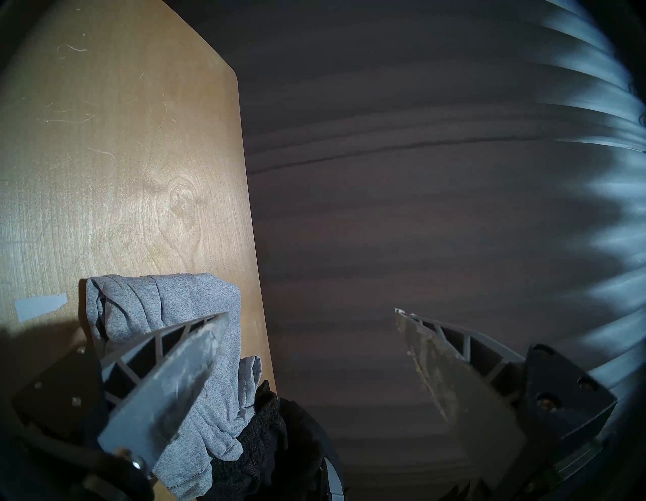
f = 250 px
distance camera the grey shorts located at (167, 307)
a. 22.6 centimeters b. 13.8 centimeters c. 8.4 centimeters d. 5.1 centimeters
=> a
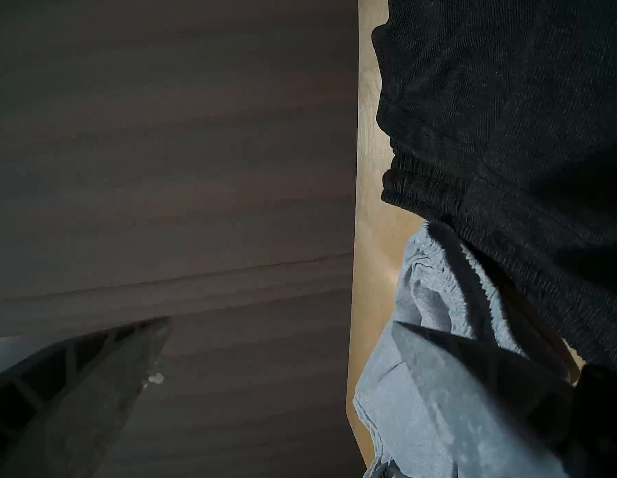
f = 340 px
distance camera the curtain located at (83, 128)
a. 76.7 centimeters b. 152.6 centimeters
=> a
